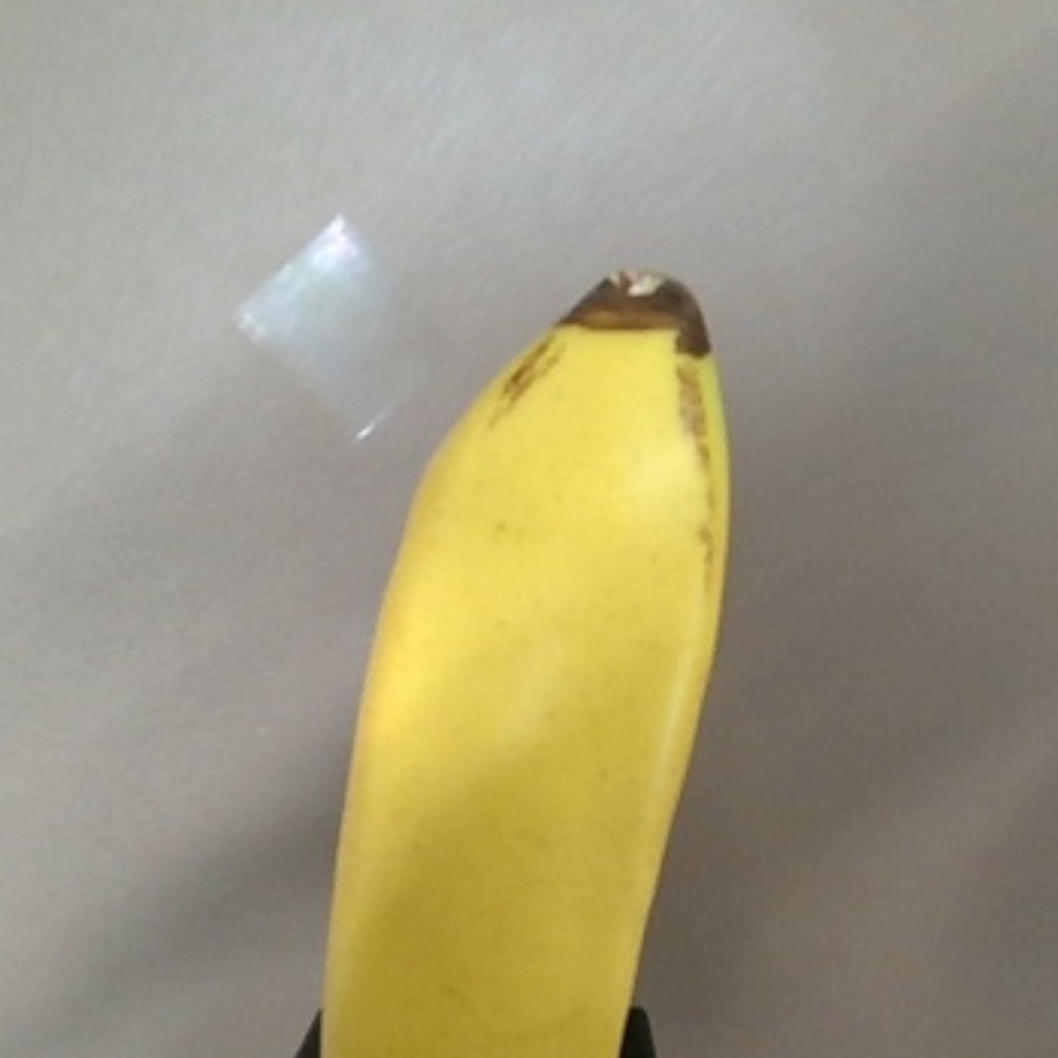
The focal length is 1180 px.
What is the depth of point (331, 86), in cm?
18.8
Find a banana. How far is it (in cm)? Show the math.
Location: (542, 648)
Edge pixels: (349, 780), (667, 842)
Apparent span = √((667 - 349)² + (842 - 780)²) = 324 px
Real span ≈ 3.0 cm
Distance from the camera = focal length × real span / apparent span = 1180 × 3.0 / 324 = 10.9 cm
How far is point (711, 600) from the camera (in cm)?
10.5
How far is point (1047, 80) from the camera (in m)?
0.194
